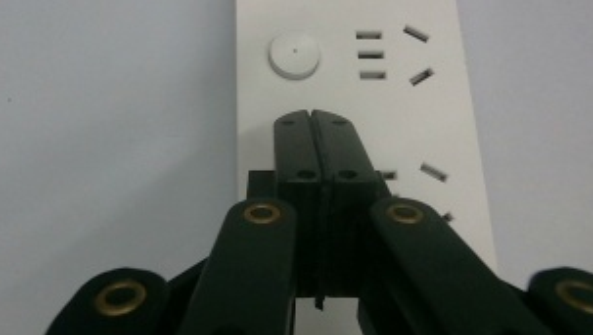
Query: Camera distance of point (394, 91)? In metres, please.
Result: about 0.129 metres
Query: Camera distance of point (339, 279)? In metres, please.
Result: about 0.087 metres
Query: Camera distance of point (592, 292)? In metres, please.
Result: about 0.064 metres
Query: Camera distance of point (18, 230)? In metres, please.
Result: about 0.134 metres
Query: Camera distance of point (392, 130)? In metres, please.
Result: about 0.125 metres
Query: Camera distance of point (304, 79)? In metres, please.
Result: about 0.128 metres
